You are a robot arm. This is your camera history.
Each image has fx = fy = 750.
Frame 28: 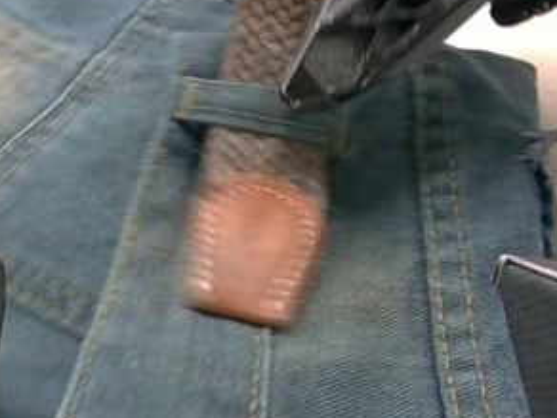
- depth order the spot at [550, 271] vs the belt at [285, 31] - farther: the belt at [285, 31]
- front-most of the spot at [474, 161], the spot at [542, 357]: the spot at [542, 357]
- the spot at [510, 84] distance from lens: 27 cm
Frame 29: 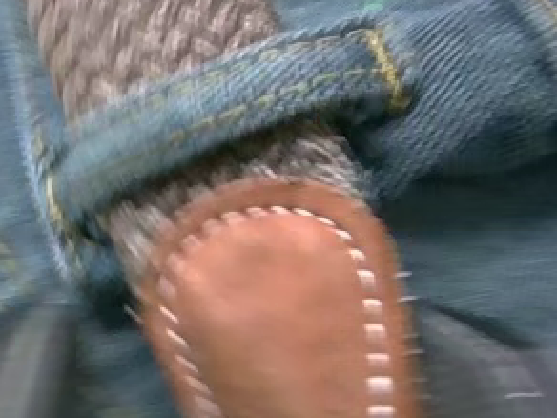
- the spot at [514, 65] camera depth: 10 cm
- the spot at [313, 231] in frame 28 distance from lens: 21 cm
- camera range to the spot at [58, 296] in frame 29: 11 cm
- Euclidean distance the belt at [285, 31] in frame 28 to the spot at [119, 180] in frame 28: 7 cm
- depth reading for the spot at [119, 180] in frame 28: 23 cm
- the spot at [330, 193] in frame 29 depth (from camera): 10 cm
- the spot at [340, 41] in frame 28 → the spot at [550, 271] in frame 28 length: 11 cm
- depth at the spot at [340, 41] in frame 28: 19 cm
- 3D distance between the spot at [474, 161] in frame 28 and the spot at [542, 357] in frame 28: 16 cm
